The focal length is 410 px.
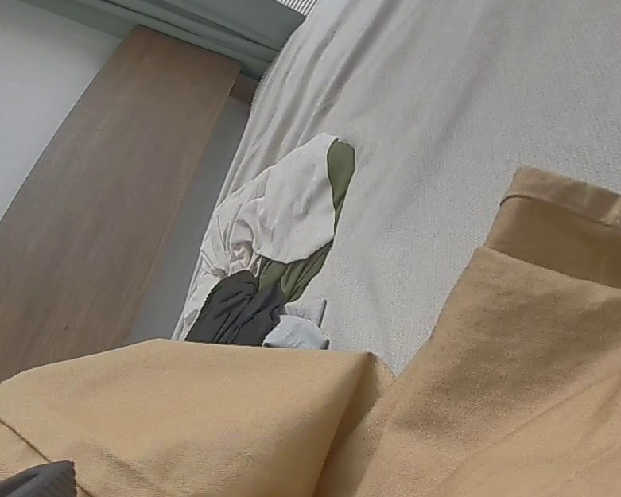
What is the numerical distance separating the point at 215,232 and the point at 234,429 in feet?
1.465

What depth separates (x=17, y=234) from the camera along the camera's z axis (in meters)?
0.818

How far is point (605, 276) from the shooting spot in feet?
0.407

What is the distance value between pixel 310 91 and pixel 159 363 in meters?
0.586

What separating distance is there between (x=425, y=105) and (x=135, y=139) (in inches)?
36.95

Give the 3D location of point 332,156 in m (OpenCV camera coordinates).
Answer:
(0.025, -0.099, 0.438)

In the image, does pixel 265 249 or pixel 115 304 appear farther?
pixel 115 304

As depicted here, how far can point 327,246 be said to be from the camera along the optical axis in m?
0.406

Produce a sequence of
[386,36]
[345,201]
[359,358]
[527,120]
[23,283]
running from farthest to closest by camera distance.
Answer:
[23,283] → [386,36] → [345,201] → [527,120] → [359,358]

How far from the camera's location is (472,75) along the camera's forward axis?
284mm

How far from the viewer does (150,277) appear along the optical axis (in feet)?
3.041

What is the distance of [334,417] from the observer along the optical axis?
160 millimetres

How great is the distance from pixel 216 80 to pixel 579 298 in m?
1.326

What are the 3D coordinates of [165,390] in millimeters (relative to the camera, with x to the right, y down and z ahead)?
(-65, 64, 172)

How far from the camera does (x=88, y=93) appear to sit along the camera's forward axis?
1.041 metres

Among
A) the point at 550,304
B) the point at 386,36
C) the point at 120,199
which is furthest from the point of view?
the point at 120,199

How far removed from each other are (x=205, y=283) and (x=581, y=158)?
490mm

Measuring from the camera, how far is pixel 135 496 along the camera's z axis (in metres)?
0.111

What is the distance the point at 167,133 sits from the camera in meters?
1.103

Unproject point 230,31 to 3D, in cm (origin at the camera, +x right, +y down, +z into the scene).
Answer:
(-24.4, -69.4, 121.0)

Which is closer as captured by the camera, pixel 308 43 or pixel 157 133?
pixel 308 43

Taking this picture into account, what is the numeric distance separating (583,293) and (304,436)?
0.364ft

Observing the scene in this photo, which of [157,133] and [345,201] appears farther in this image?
[157,133]
